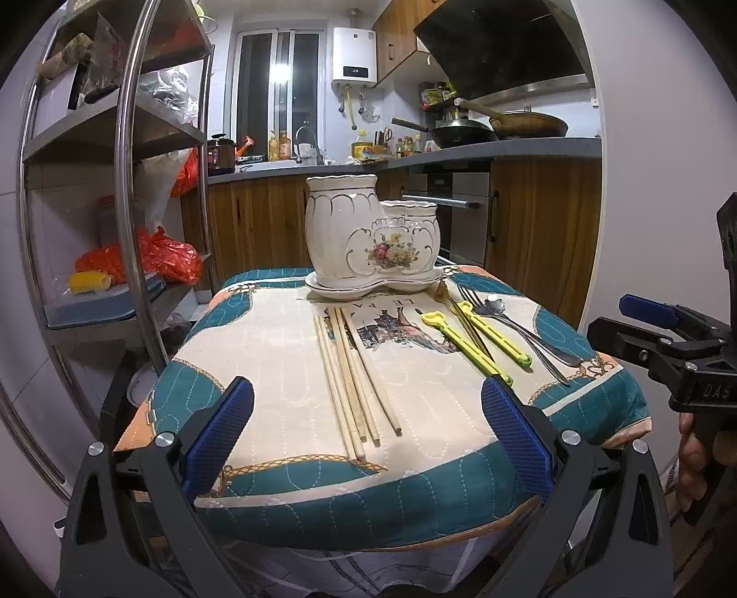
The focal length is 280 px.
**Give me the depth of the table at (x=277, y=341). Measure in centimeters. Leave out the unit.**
25.9

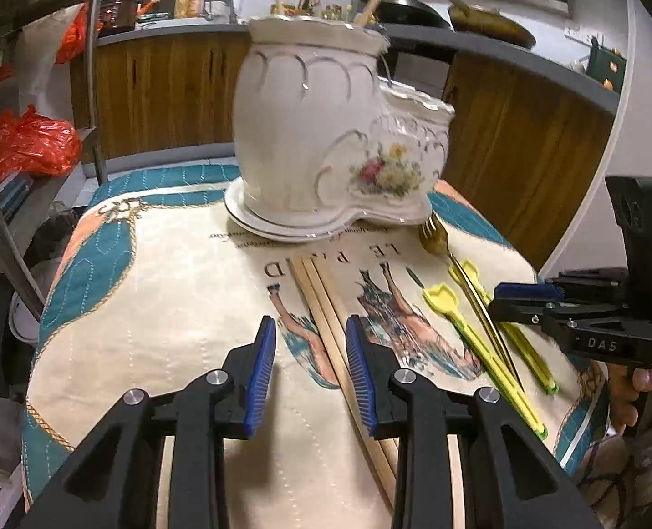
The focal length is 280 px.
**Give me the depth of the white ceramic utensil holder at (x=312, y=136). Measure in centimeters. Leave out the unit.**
13.6

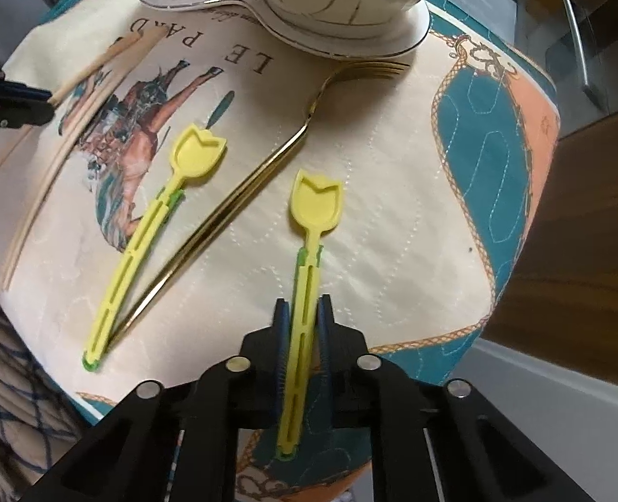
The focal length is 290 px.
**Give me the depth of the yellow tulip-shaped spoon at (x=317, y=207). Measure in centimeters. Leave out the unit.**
12.8

